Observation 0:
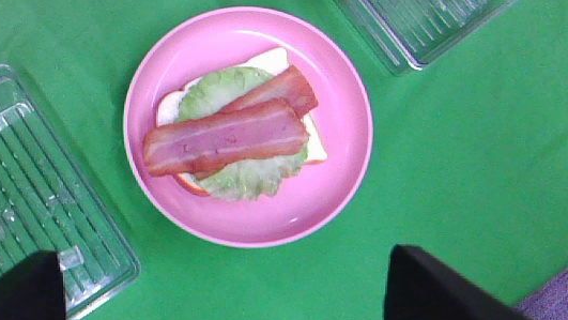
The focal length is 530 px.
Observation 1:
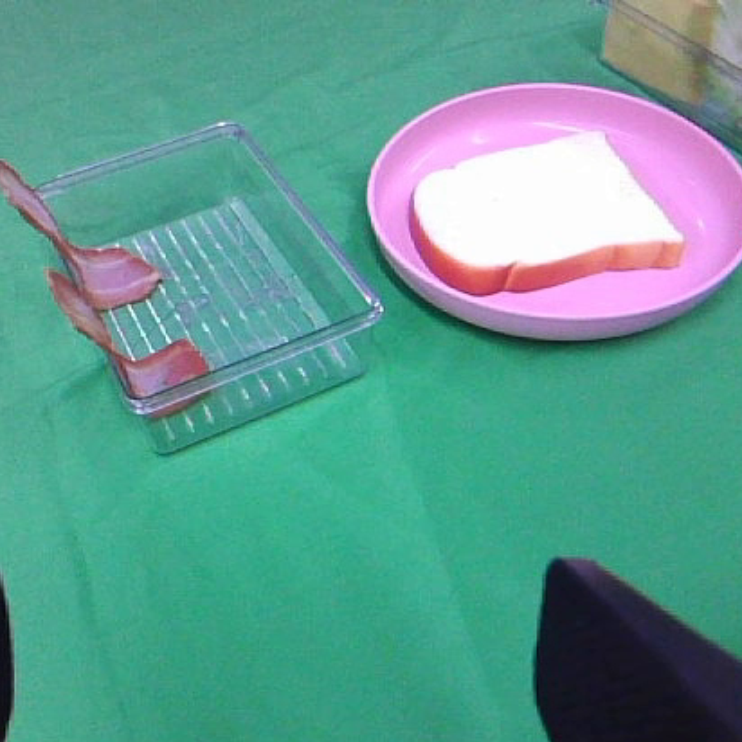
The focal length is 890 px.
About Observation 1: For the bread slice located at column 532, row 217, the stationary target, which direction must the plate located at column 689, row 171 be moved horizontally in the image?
left

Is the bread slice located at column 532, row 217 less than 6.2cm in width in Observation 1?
no

